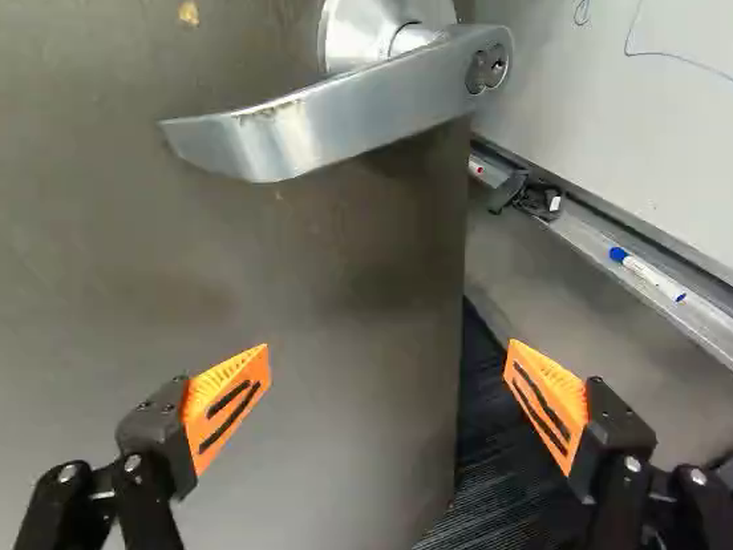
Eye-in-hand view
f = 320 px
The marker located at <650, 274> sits 0.45 m from the camera.
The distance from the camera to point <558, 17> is 0.55 m.
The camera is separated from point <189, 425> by 0.12 m.
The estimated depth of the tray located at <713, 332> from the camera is 0.37 m.
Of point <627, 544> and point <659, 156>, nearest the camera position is point <627, 544>.
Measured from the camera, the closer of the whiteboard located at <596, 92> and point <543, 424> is point <543, 424>.
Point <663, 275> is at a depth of 0.45 m.
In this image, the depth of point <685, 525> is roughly 0.09 m.
